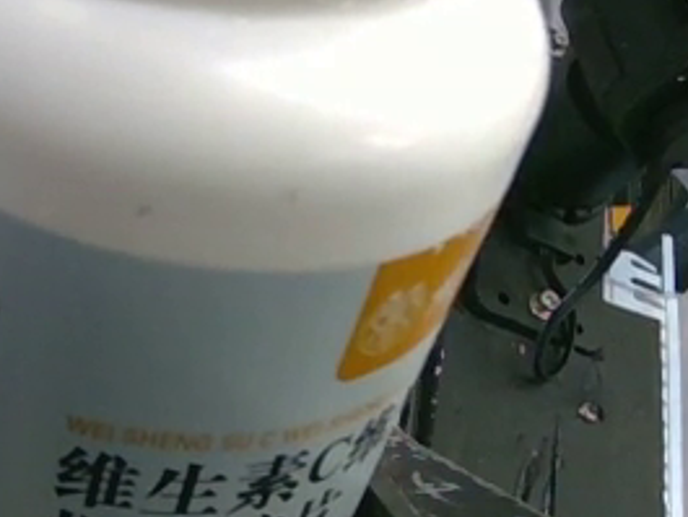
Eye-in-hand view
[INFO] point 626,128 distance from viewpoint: 52 centimeters
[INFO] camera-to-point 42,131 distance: 6 centimeters
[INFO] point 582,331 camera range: 58 centimeters
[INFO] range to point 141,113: 6 centimeters
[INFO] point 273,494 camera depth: 9 centimeters
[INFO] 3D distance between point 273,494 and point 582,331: 50 centimeters
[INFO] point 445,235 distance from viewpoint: 8 centimeters
